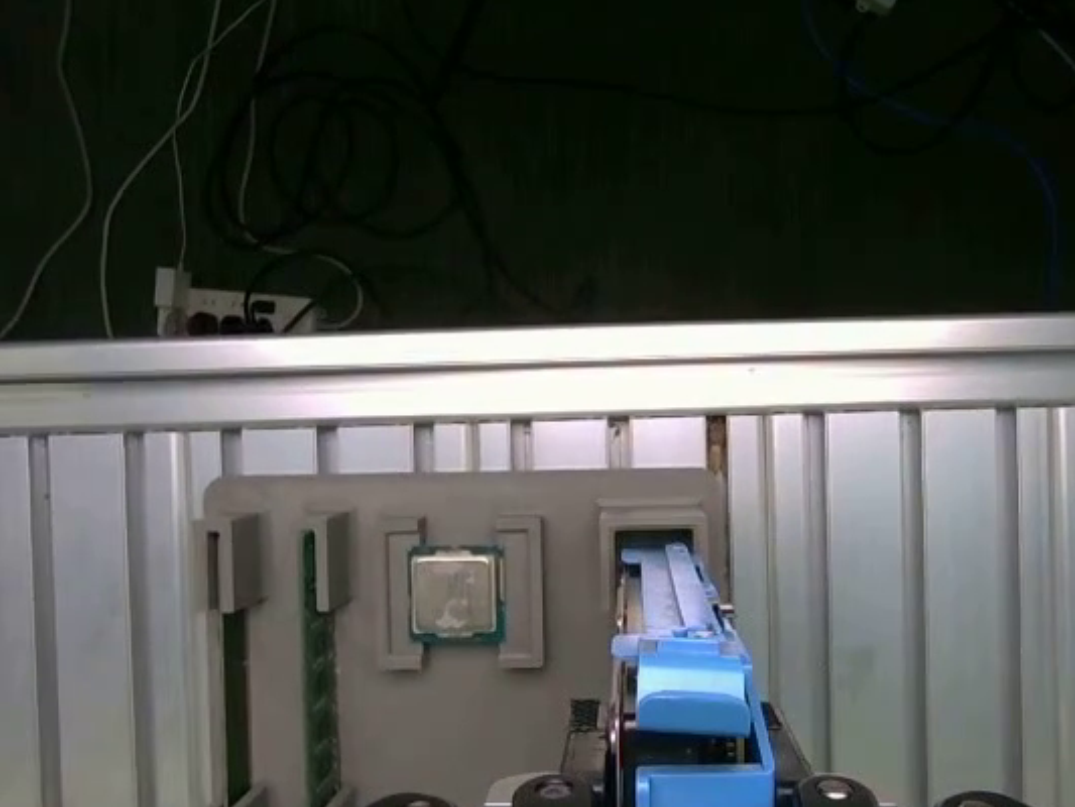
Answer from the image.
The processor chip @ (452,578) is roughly 1.3 in across.
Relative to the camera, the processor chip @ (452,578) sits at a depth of 12.0 in.
